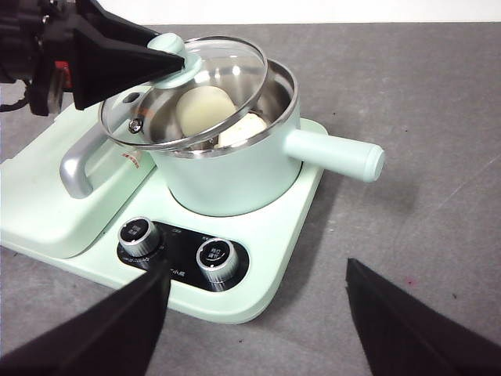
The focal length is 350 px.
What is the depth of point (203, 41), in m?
0.346
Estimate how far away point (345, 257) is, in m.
0.353
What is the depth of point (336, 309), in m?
0.320
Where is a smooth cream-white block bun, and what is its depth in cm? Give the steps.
Position in the image: (204, 106)
Edges: (178, 120), (227, 95)
Size in pixels = √((227 - 178)² + (120 - 95)²) = 55 px
True size ≈ 5.8 cm
Depth = focal length · true size / size in pixels = 350 · 5.8 / 55 = 36.9 cm
